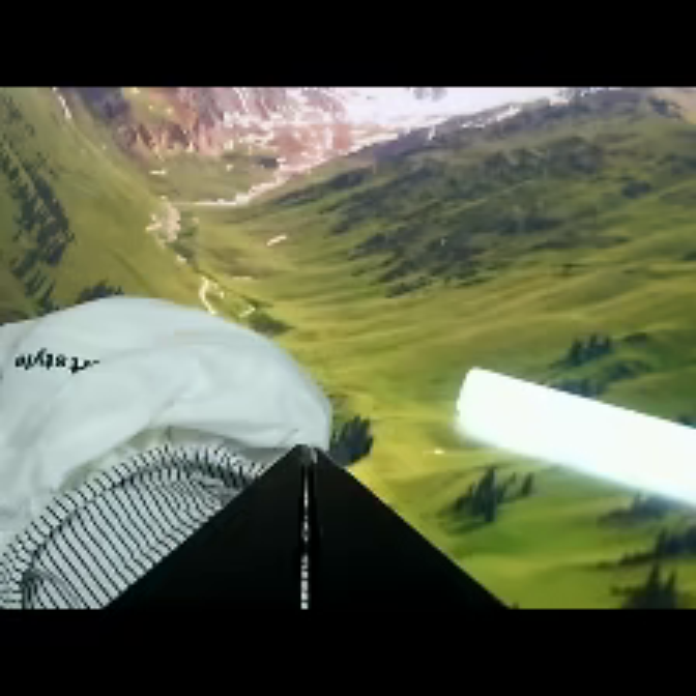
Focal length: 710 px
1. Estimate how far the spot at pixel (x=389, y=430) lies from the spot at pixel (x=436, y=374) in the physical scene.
About 5.3 cm.
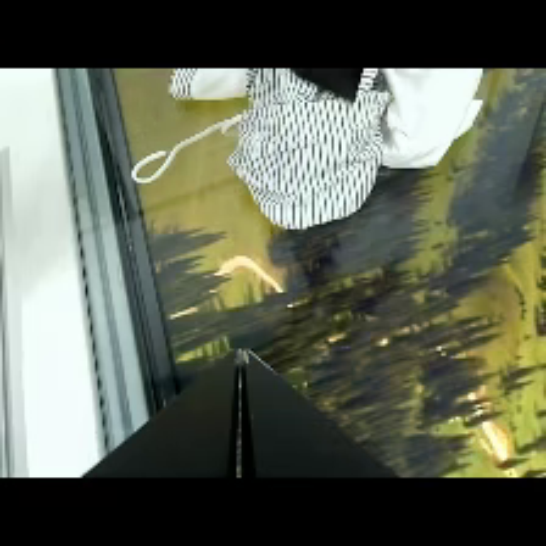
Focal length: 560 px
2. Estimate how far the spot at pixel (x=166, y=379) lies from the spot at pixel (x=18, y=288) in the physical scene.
About 20.1 cm.
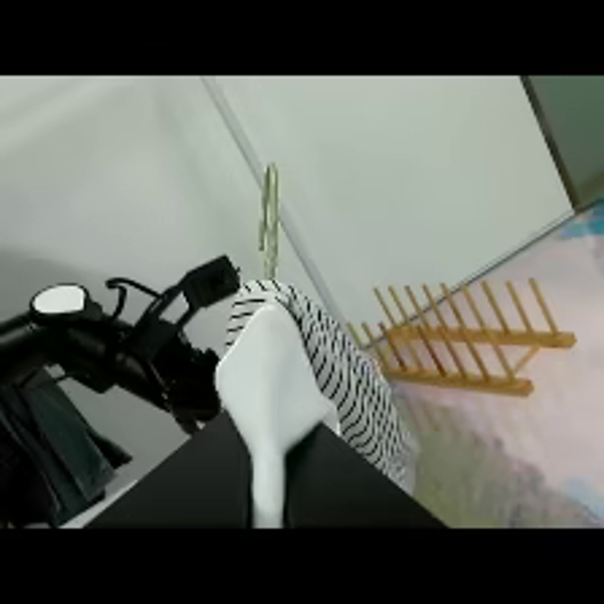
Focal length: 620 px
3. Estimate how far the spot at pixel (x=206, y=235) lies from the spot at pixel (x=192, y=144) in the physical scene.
About 17.0 cm.
